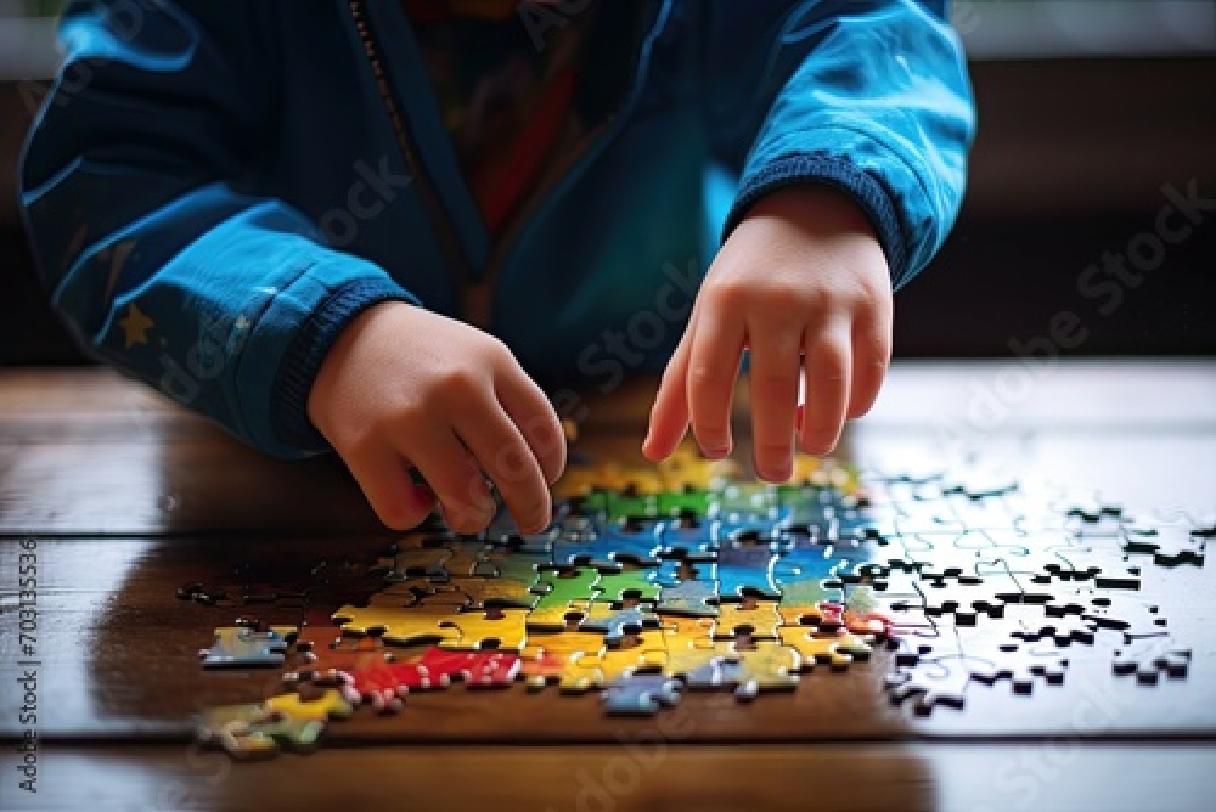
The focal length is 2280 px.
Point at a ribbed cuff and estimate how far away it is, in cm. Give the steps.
Pixel: (837, 181)
Edge pixels: (755, 173), (901, 229)
Size in the image = sqrt((901 - 755)^2 + (229 - 173)^2) = 156 px
Real size ≈ 6.1 cm
Distance from the camera = focal length * real size / size in the image = 2280 * 6.1 / 156 = 89.2 cm
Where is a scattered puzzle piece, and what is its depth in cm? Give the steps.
Pixel: (246, 647)
Edge pixels: (200, 655), (290, 640)
Size in the image = sqrt((290 - 200)^2 + (655 - 640)^2) = 91 px
Real size ≈ 3.2 cm
Distance from the camera = focal length * real size / size in the image = 2280 * 3.2 / 91 = 80.2 cm
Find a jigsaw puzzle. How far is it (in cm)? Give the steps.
Pixel: (718, 596)
Edge pixels: (200, 655), (1200, 560)
Size in the image = sqrt((1200 - 200)^2 + (655 - 560)^2) = 1005 px
Real size ≈ 36.6 cm
Distance from the camera = focal length * real size / size in the image = 2280 * 36.6 / 1005 = 83.0 cm
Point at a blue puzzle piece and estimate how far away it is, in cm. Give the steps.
Pixel: (640, 694)
Edge pixels: (604, 701), (682, 686)
Size in the image = sqrt((682 - 604)^2 + (701 - 686)^2) = 79 px
Real size ≈ 2.6 cm
Distance from the camera = focal length * real size / size in the image = 2280 * 2.6 / 79 = 75.0 cm
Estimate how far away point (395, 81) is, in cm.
106.2
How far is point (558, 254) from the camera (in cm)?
117.7
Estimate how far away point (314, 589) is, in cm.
85.5
